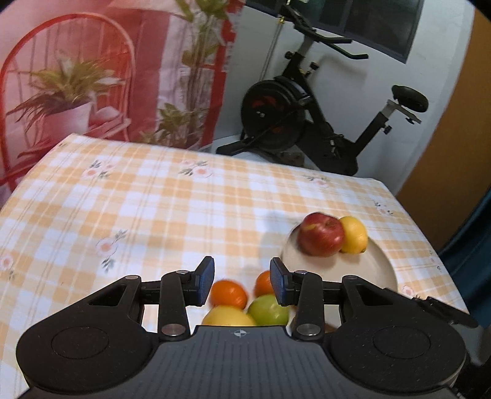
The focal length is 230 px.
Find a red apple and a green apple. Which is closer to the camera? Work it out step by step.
Red apple: pixel (321, 233), depth ≈ 28.7 cm
Green apple: pixel (264, 309), depth ≈ 20.7 cm
Depths: 20.7 < 28.7
Answer: green apple
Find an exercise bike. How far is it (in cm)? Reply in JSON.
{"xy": [275, 106], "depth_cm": 126.0}
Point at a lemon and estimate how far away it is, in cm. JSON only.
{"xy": [355, 243], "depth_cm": 30.8}
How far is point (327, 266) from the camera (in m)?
0.311
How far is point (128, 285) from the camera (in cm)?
8.4
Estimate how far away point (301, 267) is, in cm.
30.1
